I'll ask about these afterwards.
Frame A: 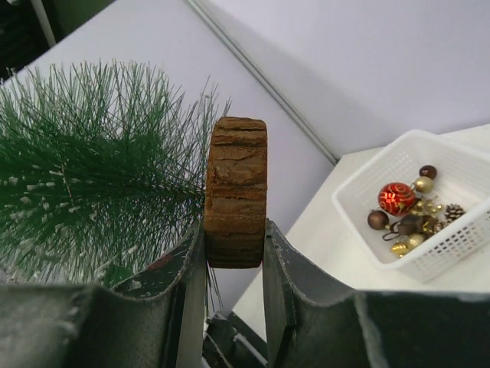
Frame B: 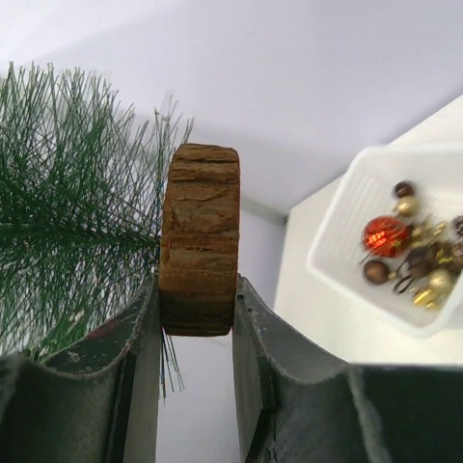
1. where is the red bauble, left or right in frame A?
right
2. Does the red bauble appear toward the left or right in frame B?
right
